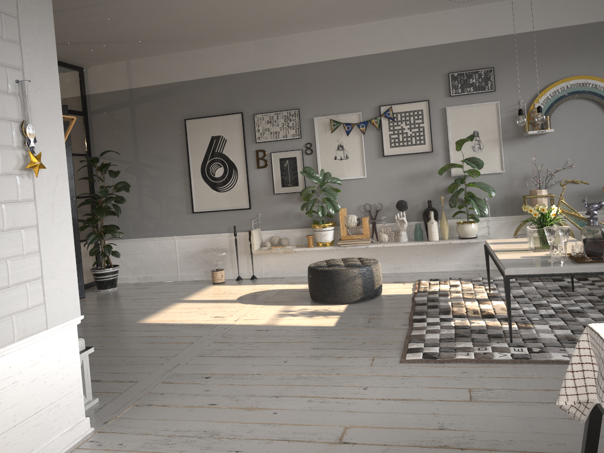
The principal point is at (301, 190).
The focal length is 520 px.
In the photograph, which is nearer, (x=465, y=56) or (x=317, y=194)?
(x=465, y=56)

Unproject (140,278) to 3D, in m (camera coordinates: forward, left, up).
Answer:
(7.09, 2.19, -1.19)

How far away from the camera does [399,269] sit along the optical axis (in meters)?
6.22

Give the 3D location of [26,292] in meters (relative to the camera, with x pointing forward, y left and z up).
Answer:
(2.31, 1.22, -0.45)

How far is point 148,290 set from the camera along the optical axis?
6427 mm

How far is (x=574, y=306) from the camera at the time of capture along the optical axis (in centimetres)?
413

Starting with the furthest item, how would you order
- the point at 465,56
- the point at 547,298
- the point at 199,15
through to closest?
the point at 465,56 > the point at 199,15 > the point at 547,298

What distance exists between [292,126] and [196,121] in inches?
51.2

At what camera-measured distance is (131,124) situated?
7.06 metres

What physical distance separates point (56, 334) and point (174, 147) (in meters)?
4.61

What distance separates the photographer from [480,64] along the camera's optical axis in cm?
592

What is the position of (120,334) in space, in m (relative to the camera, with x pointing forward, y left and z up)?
(4.49, 1.57, -1.23)

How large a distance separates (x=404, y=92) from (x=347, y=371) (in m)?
3.83

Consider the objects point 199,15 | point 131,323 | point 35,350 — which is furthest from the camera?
point 199,15

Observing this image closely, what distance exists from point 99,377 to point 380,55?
4551 millimetres

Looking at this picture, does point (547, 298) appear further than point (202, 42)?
No

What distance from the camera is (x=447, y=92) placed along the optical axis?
6021 mm

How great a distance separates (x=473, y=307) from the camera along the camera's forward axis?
433 centimetres

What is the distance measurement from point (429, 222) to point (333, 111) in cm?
176

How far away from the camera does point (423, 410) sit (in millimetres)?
2588

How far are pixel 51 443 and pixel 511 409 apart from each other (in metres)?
2.17

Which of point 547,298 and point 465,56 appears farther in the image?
point 465,56

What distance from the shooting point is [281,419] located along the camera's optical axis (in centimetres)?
262
